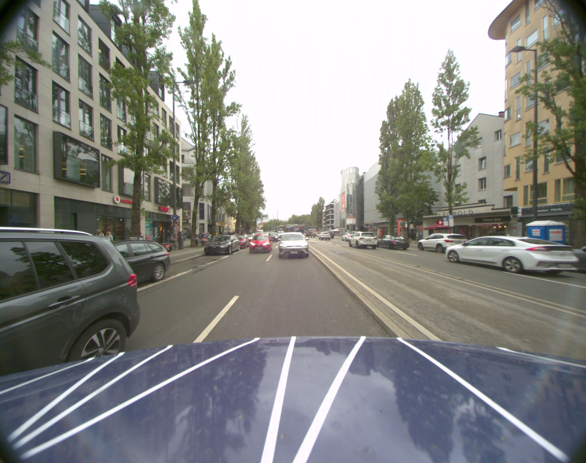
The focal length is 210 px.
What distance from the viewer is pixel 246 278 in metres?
7.73

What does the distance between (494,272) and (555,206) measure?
17786mm

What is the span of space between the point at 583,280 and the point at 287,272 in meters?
10.8

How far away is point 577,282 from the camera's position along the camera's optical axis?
713 cm

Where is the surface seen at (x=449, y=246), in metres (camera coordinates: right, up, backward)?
(11.75, -0.96, -15.54)

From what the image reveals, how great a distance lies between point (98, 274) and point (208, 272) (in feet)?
22.0

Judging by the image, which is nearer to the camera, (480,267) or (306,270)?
(306,270)

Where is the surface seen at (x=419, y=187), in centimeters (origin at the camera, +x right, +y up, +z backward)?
(1781, 663, -2916)

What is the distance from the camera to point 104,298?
2.31 meters

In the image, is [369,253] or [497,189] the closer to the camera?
[369,253]

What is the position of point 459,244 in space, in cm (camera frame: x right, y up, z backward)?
(1243, -79, -1543)

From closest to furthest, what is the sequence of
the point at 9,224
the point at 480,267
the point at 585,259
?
1. the point at 585,259
2. the point at 480,267
3. the point at 9,224

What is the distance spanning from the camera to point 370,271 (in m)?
7.89

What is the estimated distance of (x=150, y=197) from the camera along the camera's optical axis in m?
24.5

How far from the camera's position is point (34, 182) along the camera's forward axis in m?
12.6

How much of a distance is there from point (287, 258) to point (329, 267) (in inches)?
178

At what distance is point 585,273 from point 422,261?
18.1ft

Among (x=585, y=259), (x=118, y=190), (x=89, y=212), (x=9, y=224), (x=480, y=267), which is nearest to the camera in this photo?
(x=585, y=259)

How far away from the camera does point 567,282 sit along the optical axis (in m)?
7.12

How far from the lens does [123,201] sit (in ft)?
64.8

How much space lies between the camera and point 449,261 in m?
12.2

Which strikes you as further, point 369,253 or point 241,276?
point 369,253

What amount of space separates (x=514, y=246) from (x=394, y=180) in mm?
26396
